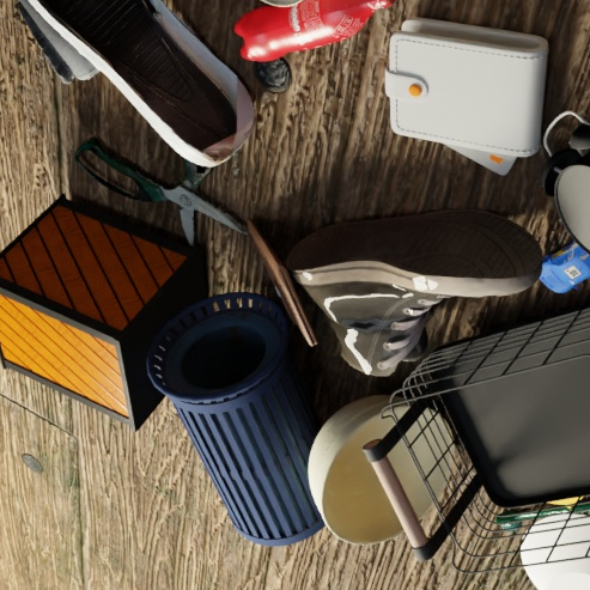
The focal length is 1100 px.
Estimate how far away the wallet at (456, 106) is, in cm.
81.7
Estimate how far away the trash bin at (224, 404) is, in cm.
110.0
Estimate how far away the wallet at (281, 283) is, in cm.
99.9
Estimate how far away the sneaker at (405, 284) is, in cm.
91.8
